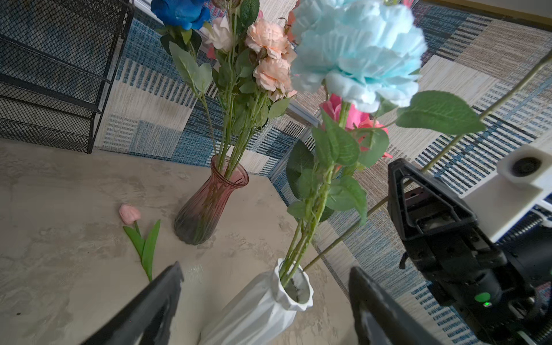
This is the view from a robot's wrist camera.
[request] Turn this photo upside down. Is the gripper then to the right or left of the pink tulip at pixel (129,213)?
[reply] Left.
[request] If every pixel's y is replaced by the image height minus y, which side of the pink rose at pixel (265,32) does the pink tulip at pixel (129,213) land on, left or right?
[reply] Left.
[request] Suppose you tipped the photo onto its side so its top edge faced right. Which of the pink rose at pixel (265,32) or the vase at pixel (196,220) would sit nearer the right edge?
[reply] The pink rose.
